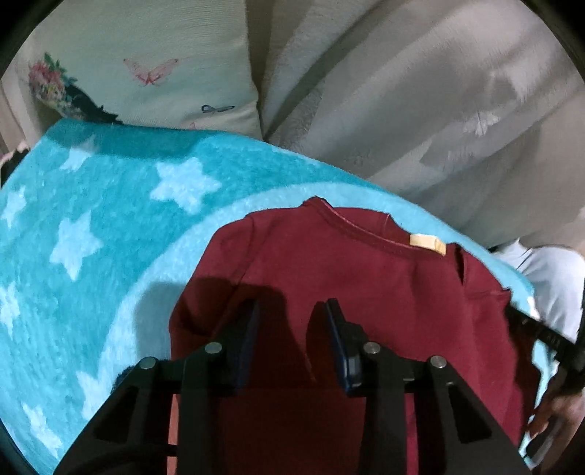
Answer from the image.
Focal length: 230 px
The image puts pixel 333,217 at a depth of 14.5 centimeters.
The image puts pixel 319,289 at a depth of 12.5 centimeters.
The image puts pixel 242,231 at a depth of 12.5 centimeters.
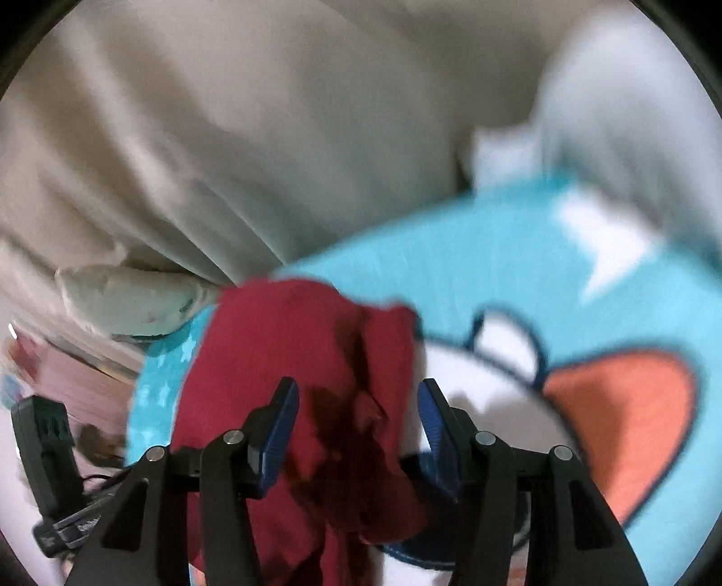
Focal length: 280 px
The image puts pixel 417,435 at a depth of 14.8 centimeters.
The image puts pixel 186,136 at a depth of 19.2 centimeters.
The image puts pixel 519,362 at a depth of 13.9 centimeters.
